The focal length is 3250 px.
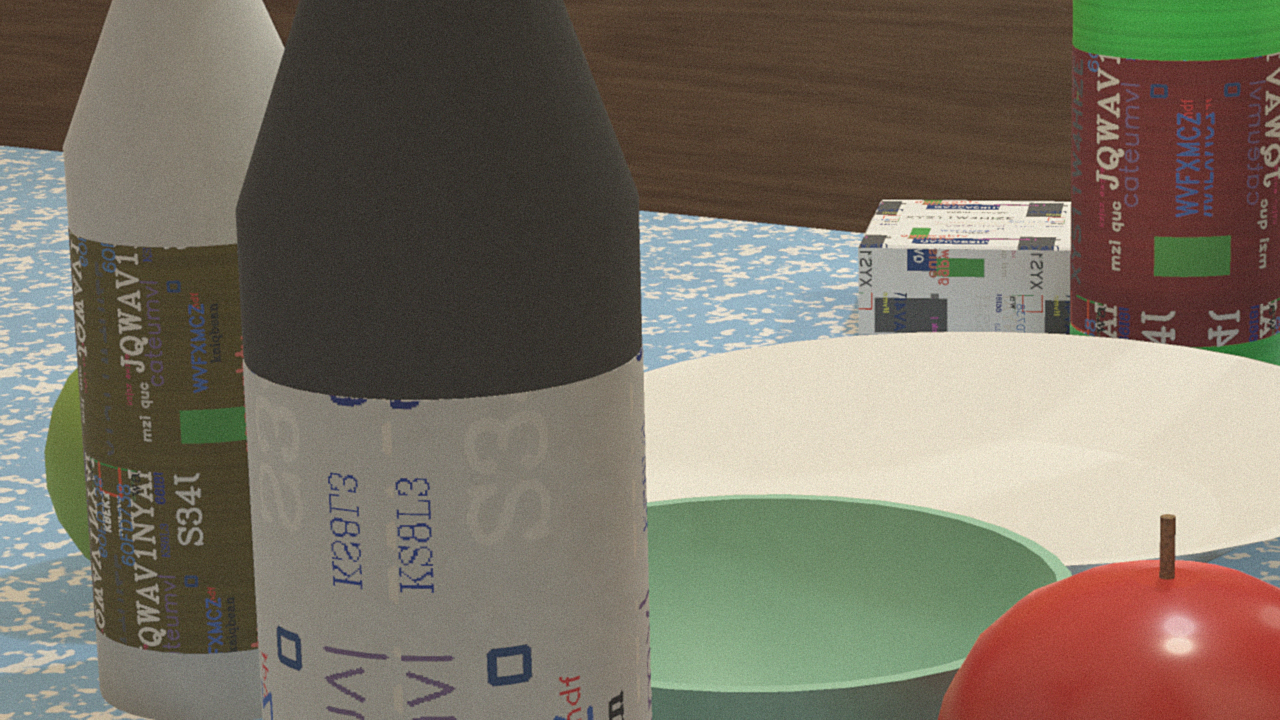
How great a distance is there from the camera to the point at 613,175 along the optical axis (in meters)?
0.47

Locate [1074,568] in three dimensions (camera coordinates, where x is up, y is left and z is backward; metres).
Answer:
(-0.044, -0.092, -0.688)

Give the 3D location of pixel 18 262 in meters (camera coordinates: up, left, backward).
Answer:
(0.033, 0.210, -1.096)

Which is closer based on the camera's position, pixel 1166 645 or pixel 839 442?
pixel 1166 645

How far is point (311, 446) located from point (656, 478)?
32.5cm

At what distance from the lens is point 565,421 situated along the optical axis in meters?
0.47

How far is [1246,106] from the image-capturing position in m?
0.87

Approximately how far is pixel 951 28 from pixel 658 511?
0.70m

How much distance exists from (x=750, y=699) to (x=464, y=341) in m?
0.12

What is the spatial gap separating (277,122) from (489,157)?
0.111 feet

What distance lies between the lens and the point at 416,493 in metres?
0.46

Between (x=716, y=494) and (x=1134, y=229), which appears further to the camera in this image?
(x=1134, y=229)

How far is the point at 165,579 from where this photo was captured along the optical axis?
25.86 inches

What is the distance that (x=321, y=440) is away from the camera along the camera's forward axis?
0.47 metres

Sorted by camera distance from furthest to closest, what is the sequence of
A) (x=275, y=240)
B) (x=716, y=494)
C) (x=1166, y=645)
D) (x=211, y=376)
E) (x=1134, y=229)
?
(x=1134, y=229), (x=716, y=494), (x=211, y=376), (x=1166, y=645), (x=275, y=240)

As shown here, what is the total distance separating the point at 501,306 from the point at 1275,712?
0.14 m

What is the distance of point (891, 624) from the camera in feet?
2.13

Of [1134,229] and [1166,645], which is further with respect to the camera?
[1134,229]

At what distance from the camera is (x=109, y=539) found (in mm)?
663

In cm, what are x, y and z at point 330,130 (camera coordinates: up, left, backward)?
(3.3, 4.4, -46.0)

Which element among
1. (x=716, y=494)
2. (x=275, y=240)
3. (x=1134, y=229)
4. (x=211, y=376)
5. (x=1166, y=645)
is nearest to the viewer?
(x=275, y=240)

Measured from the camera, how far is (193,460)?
0.65 metres

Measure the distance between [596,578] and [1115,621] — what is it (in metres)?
0.09
